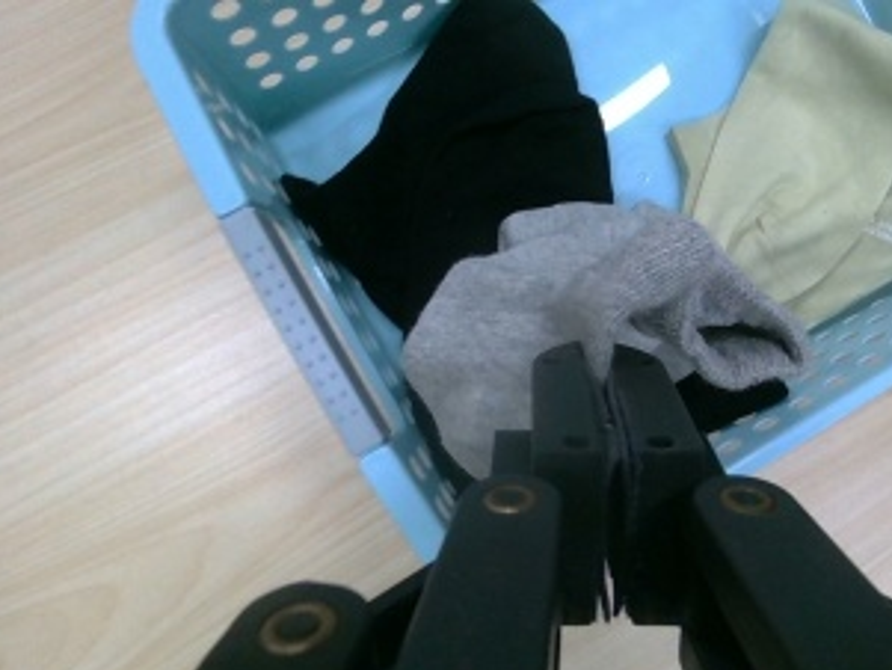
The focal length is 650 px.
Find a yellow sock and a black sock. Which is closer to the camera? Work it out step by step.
Yellow sock: pixel (828, 164), depth ≈ 28.1 cm
Black sock: pixel (475, 164), depth ≈ 25.2 cm
Compare the depths: 25.2 < 28.1
Answer: black sock
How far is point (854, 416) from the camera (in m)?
0.30
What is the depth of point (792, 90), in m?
0.28
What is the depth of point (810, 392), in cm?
22.4
